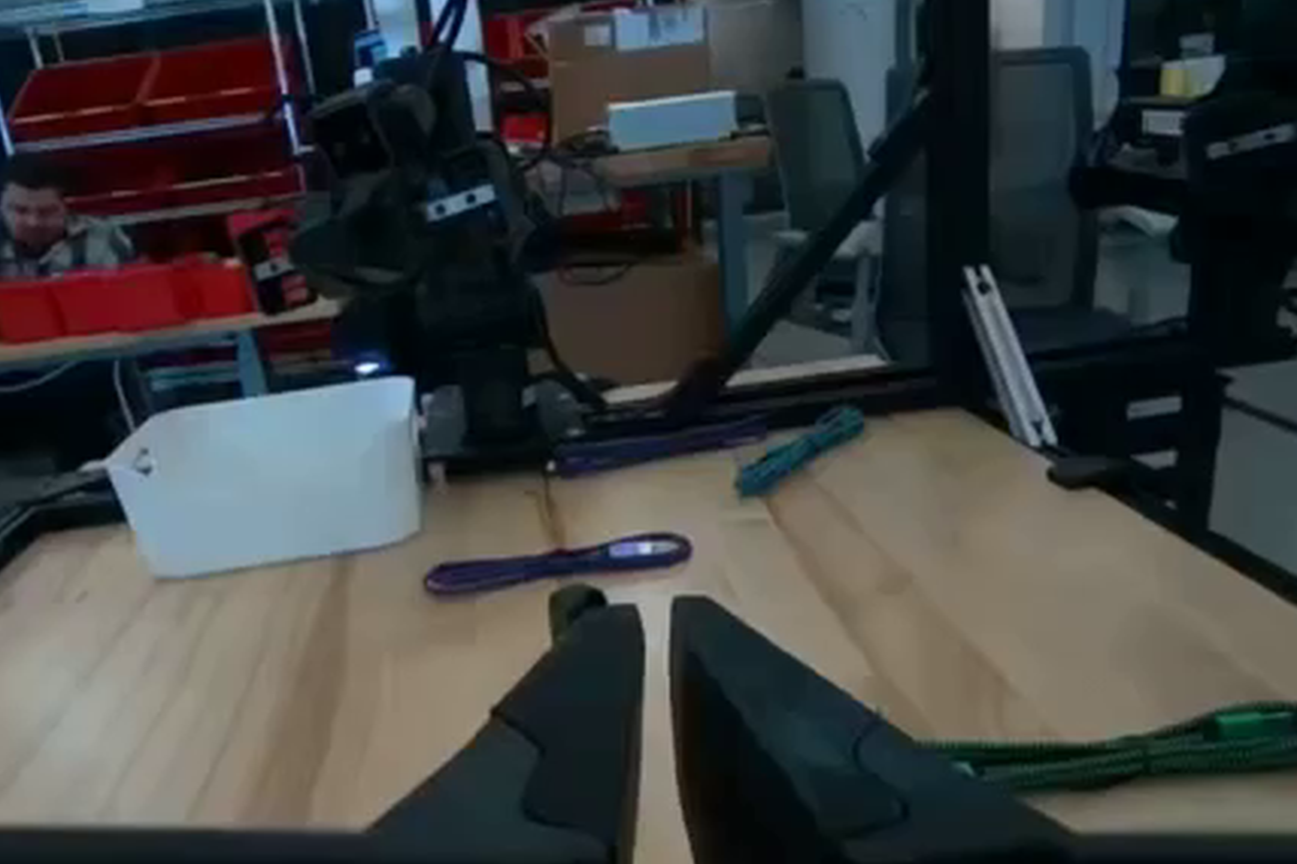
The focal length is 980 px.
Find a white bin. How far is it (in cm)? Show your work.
Pixel: (292, 501)
Endpoints: (121, 502), (418, 457)
Apparent span = √((418 - 121)² + (502 - 457)²) = 300 px
Actual span ≈ 18.5 cm
Depth = focal length × actual span / apparent span = 980 × 18.5 / 300 = 60.4 cm
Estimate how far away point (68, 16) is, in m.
4.105
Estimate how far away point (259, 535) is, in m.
0.624
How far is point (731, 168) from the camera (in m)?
2.196
